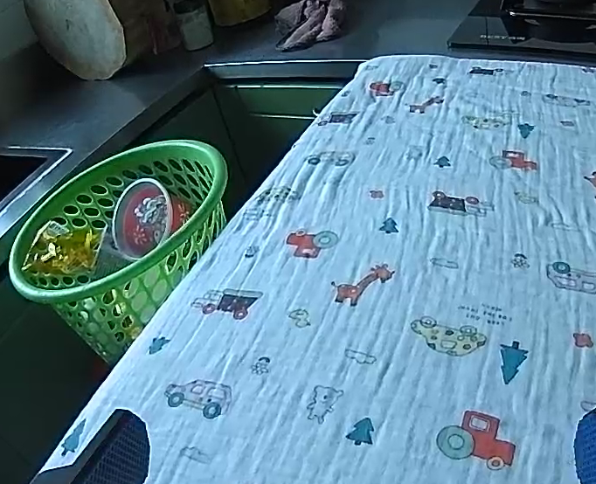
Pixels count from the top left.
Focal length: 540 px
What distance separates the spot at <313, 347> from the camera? roughly 36.7 centimetres
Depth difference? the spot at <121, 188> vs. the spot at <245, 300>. roughly 26.4 centimetres
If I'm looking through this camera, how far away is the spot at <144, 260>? roughly 47.0 centimetres
